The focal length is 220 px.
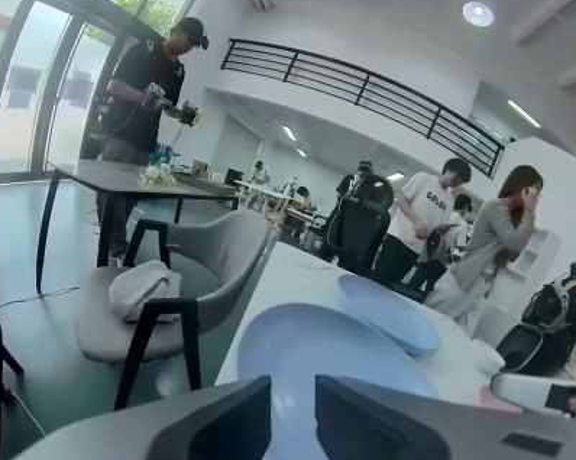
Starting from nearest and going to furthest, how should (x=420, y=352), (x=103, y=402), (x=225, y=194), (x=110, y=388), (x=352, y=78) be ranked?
(x=420, y=352) → (x=103, y=402) → (x=110, y=388) → (x=225, y=194) → (x=352, y=78)

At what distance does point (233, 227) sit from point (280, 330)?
1.857 feet

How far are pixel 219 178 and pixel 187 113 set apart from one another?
1.597 feet

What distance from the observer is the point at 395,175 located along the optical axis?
518.4 centimetres

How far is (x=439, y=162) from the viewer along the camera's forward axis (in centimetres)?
358.6

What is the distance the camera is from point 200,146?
16.628 ft

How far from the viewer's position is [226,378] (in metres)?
0.157

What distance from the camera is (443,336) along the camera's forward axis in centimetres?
46.7

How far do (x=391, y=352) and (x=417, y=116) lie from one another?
15.710 ft

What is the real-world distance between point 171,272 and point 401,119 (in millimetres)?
4592

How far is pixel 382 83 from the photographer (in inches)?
148.96

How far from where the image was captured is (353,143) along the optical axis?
4685 millimetres

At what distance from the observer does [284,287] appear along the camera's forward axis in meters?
0.386

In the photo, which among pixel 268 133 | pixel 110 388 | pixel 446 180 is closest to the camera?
pixel 110 388

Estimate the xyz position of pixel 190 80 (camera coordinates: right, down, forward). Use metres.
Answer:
(-1.901, -3.053, 3.866)

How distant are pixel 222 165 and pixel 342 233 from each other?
544.8 cm

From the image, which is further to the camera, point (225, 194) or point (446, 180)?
point (446, 180)

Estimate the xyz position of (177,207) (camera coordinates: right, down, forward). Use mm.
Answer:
(-970, -220, 1830)

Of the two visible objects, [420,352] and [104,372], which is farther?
[104,372]

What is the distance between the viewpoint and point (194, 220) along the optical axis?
2986 mm

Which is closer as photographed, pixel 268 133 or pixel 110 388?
pixel 110 388

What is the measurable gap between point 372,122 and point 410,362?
14.507 feet

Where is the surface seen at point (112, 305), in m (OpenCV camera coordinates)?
(-0.458, 0.179, 0.451)
